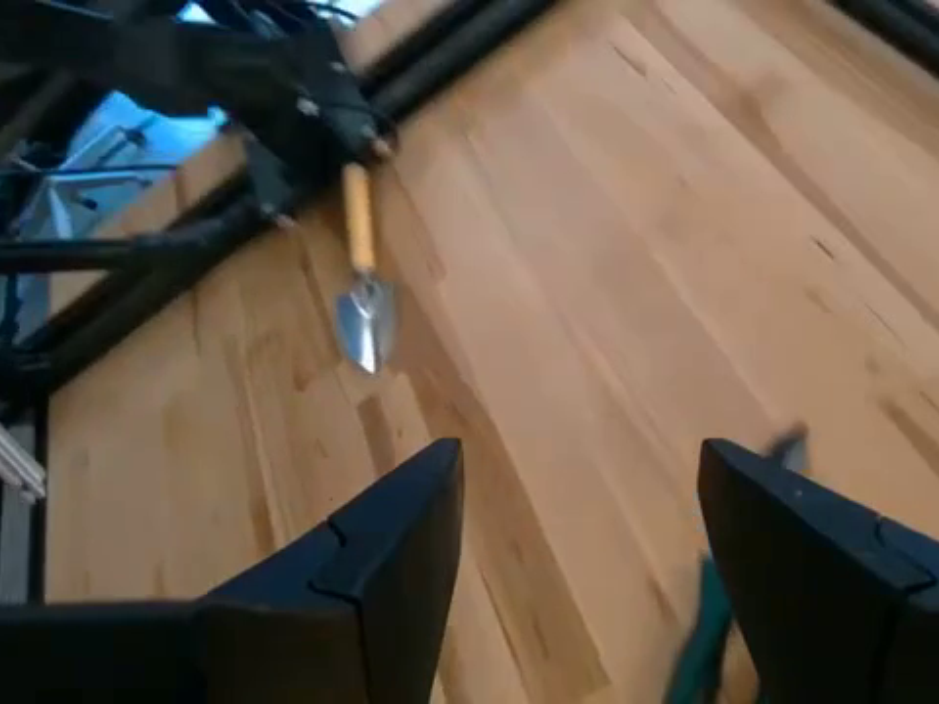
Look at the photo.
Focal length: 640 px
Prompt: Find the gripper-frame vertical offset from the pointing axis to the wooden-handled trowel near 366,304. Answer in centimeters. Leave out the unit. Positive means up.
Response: -7

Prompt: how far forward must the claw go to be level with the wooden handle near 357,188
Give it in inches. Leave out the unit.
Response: 16

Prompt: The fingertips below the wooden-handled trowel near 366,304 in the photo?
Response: yes

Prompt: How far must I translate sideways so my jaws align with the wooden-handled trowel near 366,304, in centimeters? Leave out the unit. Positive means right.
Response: -13

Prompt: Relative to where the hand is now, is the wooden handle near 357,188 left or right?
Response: left

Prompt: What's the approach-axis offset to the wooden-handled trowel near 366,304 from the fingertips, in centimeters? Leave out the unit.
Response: 35

